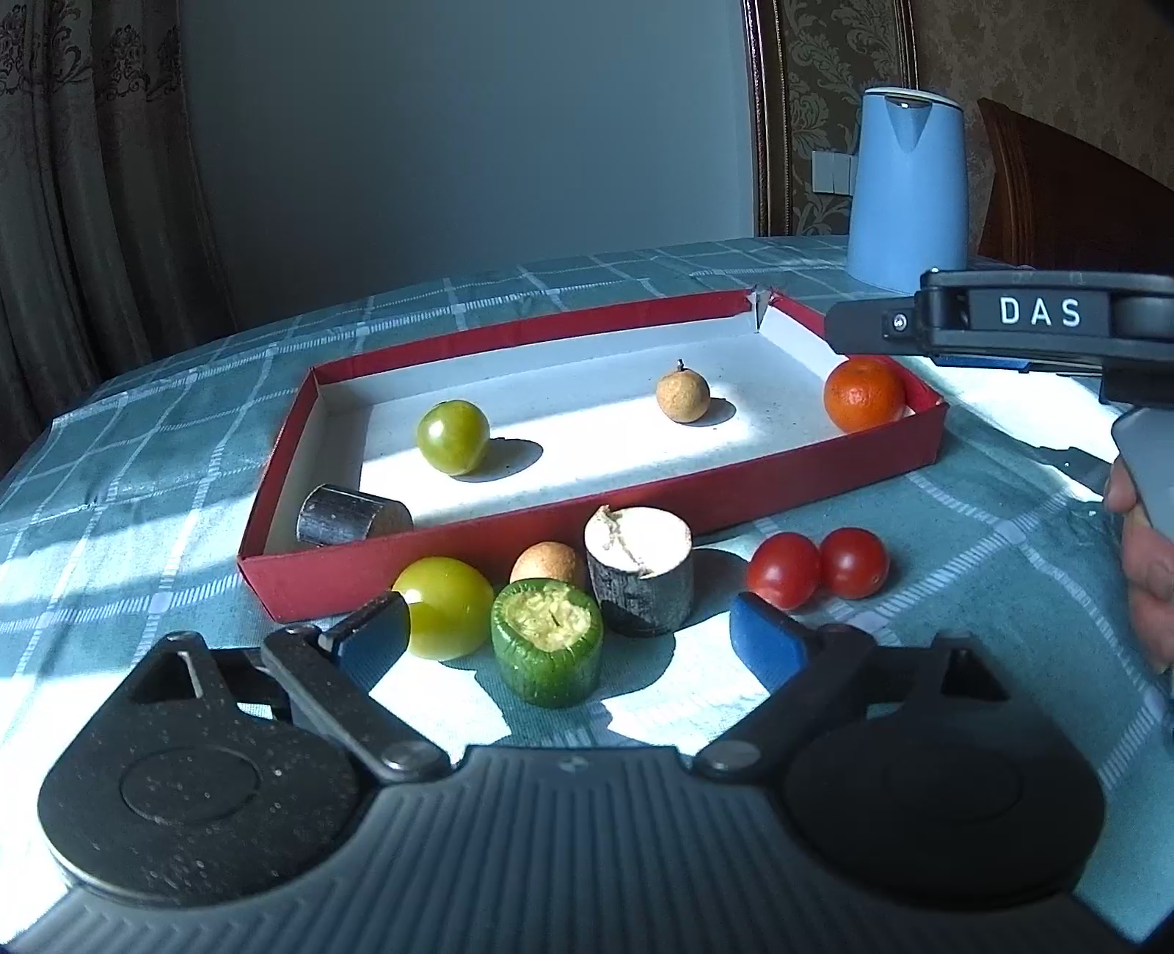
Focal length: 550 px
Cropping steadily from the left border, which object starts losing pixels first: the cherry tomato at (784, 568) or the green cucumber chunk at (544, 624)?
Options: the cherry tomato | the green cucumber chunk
the green cucumber chunk
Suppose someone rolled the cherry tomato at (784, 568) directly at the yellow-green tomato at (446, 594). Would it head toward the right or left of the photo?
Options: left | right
left
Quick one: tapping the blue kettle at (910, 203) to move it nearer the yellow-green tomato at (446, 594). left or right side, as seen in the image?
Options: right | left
right
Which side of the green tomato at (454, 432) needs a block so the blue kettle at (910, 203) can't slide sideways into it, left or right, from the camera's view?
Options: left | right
right
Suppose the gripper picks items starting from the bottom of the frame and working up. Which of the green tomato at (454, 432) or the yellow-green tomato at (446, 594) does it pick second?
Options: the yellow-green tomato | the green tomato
the green tomato
